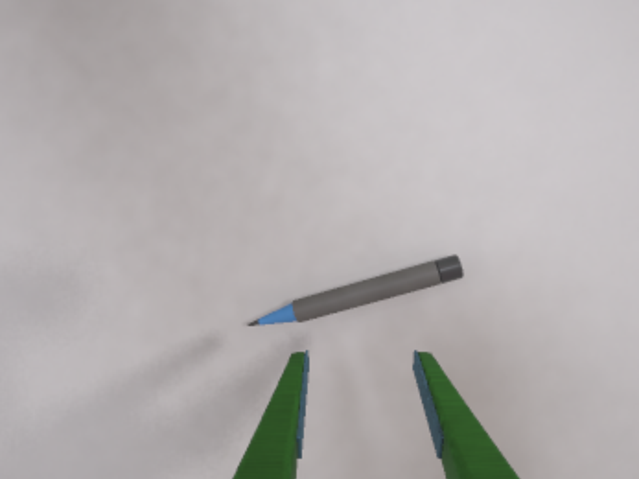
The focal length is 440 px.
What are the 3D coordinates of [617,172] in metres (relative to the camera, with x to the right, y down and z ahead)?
(0.146, -0.033, 0.213)

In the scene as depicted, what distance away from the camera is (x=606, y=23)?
0.208 m

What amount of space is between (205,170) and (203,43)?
0.066 m

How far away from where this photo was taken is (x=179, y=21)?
239 millimetres

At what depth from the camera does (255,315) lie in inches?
9.83

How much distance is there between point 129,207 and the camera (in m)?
0.255

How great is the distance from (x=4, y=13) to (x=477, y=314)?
0.309 metres

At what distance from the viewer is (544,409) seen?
23.0cm

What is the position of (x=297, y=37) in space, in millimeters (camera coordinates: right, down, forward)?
(-11, -103, 231)

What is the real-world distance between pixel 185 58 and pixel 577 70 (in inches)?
7.80

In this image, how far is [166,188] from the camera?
25.0 cm

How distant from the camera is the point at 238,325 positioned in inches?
9.92

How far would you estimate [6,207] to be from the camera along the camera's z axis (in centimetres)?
26.7
